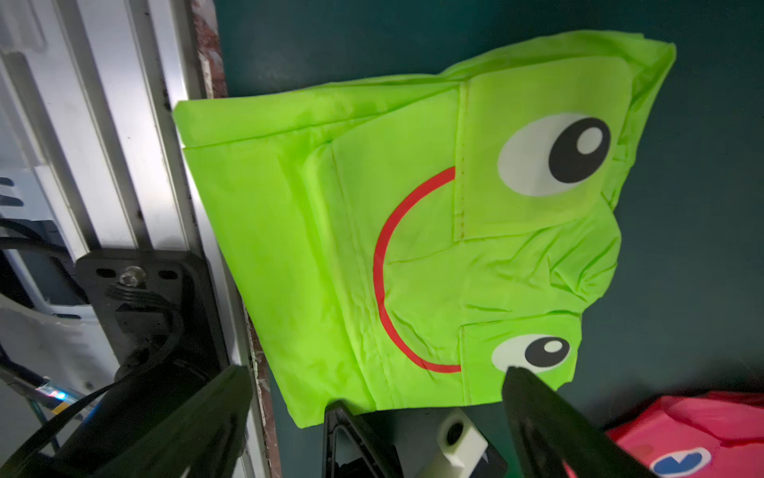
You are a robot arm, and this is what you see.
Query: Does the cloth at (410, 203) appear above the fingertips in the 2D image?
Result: Yes
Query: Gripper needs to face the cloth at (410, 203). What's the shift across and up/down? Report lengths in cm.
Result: Right by 2 centimeters, up by 4 centimeters
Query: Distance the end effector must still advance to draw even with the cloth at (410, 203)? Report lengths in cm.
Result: 7 centimeters
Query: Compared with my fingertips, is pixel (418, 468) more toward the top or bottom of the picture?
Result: Bottom
